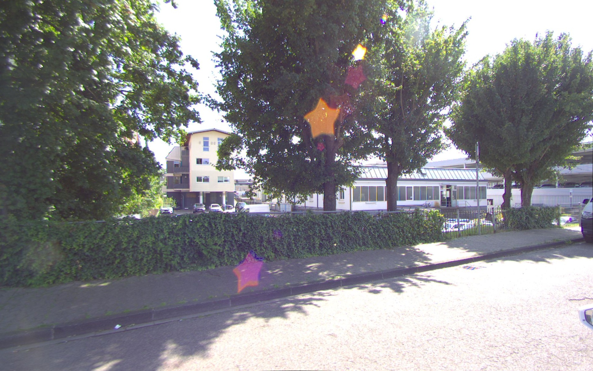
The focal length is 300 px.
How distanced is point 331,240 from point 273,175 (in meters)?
3.06

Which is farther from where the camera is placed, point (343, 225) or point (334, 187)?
point (334, 187)

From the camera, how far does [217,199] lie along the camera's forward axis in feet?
223

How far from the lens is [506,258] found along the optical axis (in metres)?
7.16

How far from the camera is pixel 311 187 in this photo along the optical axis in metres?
8.89

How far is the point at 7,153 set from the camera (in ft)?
16.4

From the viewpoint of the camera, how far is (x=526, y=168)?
1335 cm

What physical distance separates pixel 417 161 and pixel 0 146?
10.1 m

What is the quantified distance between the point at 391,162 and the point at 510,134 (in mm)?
5405

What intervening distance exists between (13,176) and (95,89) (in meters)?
1.92

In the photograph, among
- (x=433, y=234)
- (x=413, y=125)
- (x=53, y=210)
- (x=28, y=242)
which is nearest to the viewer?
(x=28, y=242)

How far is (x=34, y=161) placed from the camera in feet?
16.7

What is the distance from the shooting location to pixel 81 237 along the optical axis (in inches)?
206

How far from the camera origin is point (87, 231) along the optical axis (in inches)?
209

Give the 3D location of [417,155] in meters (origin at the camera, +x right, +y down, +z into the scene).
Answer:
(4.25, -1.12, 10.92)

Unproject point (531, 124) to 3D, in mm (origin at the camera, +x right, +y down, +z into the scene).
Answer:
(8868, -2303, 11598)

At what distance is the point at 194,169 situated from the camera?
58.0 m

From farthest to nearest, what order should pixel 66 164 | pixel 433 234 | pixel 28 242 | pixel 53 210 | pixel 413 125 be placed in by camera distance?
pixel 413 125 > pixel 433 234 > pixel 53 210 > pixel 66 164 > pixel 28 242

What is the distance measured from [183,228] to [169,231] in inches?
10.3

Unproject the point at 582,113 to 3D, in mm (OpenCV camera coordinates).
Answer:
(10908, -2761, 11689)

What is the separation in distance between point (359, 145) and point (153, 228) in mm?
6635

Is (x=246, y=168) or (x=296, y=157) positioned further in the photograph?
(x=246, y=168)

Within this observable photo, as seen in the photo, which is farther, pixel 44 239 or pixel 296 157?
pixel 296 157
